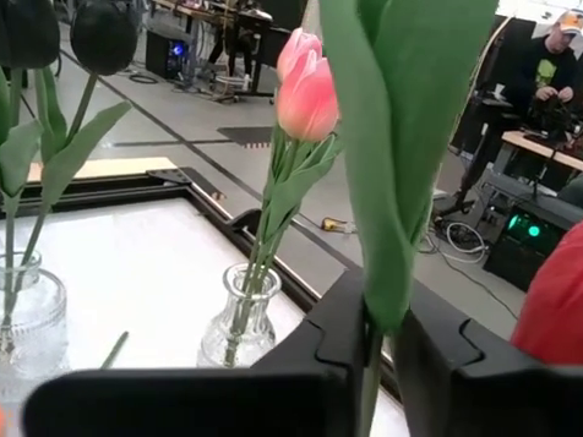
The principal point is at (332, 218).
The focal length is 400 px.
Give me the position of the leaf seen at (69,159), taking the gripper's closed fingertip point as the reference, in metres along the camera axes (x right, y up, z forward).
=> -0.190, 0.058, 0.155
